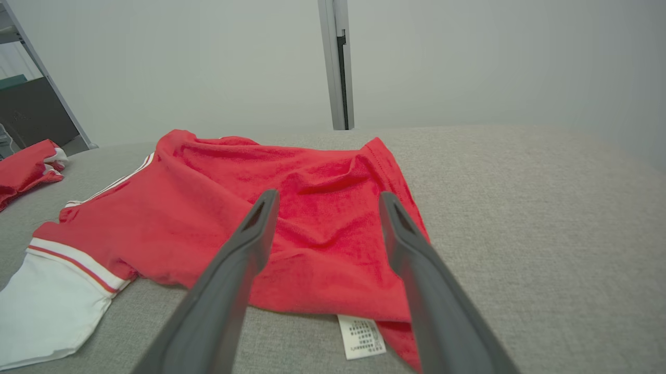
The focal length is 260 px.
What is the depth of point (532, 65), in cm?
58.1
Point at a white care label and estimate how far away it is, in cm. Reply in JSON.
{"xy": [361, 335], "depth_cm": 16.3}
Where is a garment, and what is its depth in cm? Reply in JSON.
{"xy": [226, 208], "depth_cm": 24.3}
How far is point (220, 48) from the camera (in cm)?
68.1
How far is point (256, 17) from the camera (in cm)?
62.5
